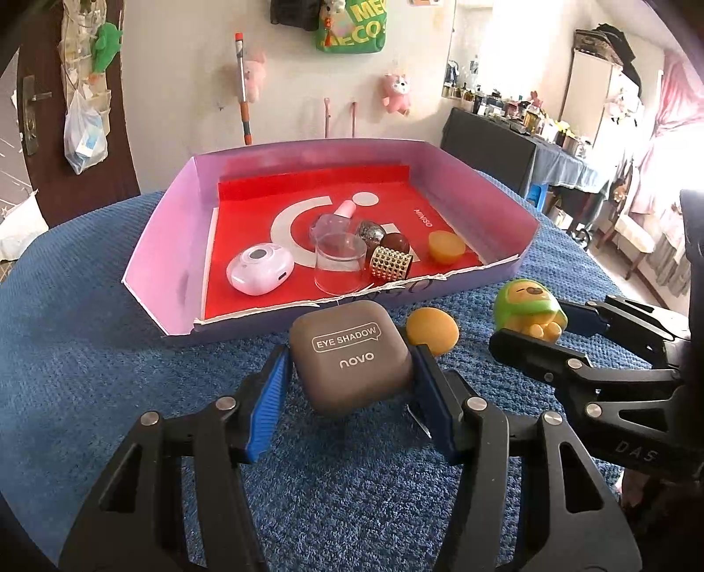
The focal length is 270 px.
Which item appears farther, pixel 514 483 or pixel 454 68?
pixel 454 68

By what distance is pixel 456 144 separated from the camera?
4.446 feet

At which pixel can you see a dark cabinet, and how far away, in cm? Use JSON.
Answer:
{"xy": [488, 145], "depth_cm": 113.4}

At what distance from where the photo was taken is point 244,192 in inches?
11.73

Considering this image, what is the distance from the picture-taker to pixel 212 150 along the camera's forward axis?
112.9 centimetres

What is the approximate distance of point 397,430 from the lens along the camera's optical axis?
137 mm

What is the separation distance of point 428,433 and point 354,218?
22.5 cm

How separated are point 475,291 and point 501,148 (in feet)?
4.06

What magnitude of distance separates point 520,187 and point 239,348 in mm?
1314

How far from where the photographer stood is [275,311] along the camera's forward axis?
5.77 inches

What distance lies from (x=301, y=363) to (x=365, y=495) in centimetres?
8.2

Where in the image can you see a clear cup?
(339,263)

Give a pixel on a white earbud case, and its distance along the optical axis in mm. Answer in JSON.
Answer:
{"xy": [259, 268], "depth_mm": 187}

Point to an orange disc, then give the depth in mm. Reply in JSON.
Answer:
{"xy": [446, 247], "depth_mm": 235}

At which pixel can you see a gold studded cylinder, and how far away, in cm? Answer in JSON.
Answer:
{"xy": [391, 263], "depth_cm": 20.7}

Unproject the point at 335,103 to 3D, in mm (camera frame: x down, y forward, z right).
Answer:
(-892, 1156, -71)

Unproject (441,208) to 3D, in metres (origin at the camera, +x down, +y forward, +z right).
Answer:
(-0.092, 0.322, 0.116)

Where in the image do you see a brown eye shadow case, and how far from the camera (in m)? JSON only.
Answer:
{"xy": [350, 354], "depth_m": 0.107}

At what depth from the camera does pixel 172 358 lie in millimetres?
154

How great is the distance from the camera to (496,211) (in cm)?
24.6

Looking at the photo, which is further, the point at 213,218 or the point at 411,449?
the point at 213,218

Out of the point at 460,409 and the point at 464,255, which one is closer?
the point at 460,409

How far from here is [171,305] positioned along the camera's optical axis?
0.17 m
